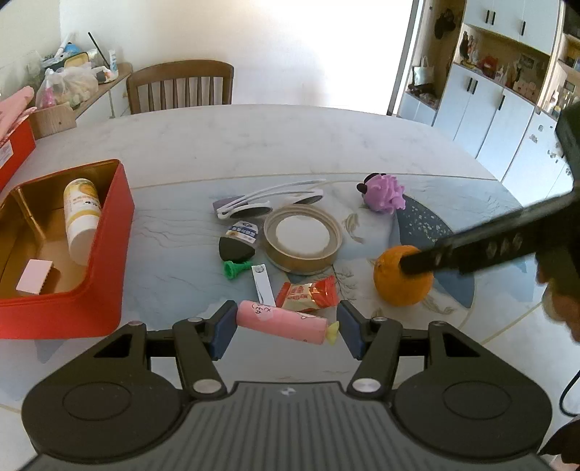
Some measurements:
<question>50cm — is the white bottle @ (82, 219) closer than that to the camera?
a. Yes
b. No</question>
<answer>a</answer>
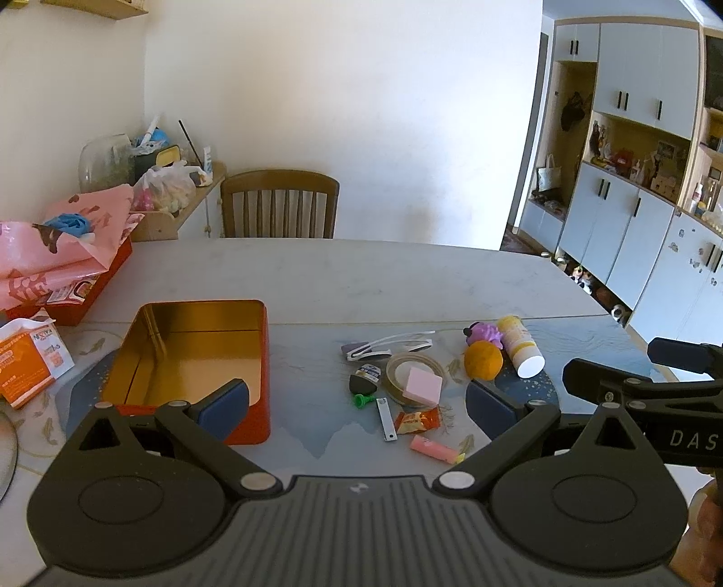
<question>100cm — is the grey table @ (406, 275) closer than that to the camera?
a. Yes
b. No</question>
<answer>a</answer>
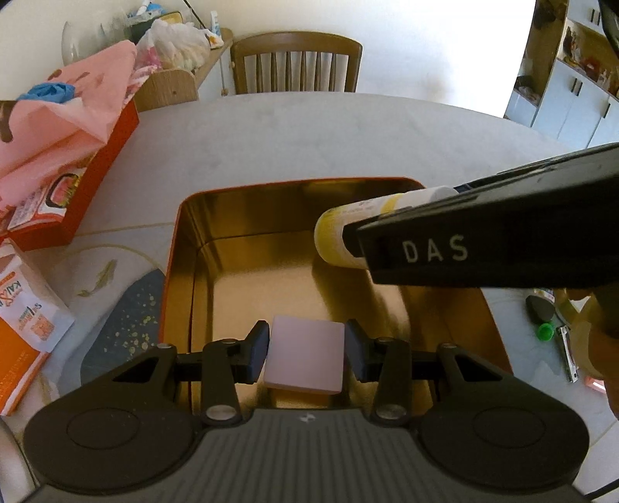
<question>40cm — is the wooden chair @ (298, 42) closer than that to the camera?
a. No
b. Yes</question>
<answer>a</answer>
